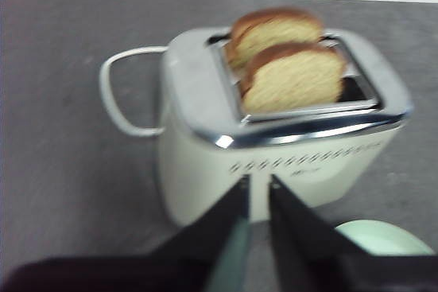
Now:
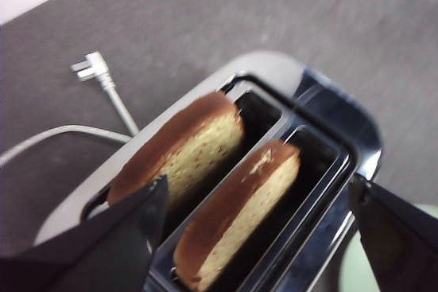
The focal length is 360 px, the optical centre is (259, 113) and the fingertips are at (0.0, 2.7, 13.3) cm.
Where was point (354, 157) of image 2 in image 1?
[380, 105]
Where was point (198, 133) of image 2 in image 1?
[283, 21]
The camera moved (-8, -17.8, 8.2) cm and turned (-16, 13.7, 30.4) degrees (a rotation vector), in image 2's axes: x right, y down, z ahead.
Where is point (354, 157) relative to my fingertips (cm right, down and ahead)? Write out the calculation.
Same point in image 1: (380, 105)
Lens distortion: small
Corrected for the turn = (380, 105) rotated by (16, -13.7, -30.4) degrees = (250, -32)
Shift in y = -32 − 157 = -189 px
Pixels from centre = -32 − 113 = -145 px
Depth = (focal length × move down − pixels from centre × move ahead) ÷ shift = (360 × (-17.8) − (-145) × 8.2) ÷ (-189) = (-6408 − (-1189)) ÷ (-189) = -5219 ÷ (-189) = 27.6 cm
Right of the camera = (x − centre x) × depth ÷ focal length = (354 − 259) × 27.6 ÷ 360 = 7.3 cm
Down from the camera = (y − centre y) × depth ÷ focal length = (157 − 113) × 27.6 ÷ 360 = 3.4 cm
Offset = (right, down, depth) − fingertips = (7.3, 3.4, 27.6) − (0.0, 2.7, 13.3) = (7.3, 0.7, 14.3) cm
Would the fingertips close on that exact spot? no
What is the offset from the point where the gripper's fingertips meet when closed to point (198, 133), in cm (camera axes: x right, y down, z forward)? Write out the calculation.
Same point in image 1: (283, 21)
Lens distortion: small
Corrected for the turn = (283, 21) rotated by (16, -13.7, -30.4) degrees = (110, -73)
Shift in y = -73 − 133 = -206 px
Pixels from centre = -73 − 113 = -186 px
Depth = (focal length × move down − pixels from centre × move ahead) ÷ shift = (360 × (-17.8) − (-186) × 8.2) ÷ (-206) = (-6408 − (-1525.2)) ÷ (-206) = -4882.8 ÷ (-206) = 23.7 cm
Right of the camera = (x − centre x) × depth ÷ focal length = (198 − 259) × 23.7 ÷ 360 = -4.0 cm
Down from the camera = (y − centre y) × depth ÷ focal length = (133 − 113) × 23.7 ÷ 360 = 1.3 cm
Offset = (right, down, depth) − fingertips = (-4.0, 1.3, 23.7) − (0.0, 2.7, 13.3) = (-4.0, -1.4, 10.4) cm
Would the fingertips close on that exact spot? no
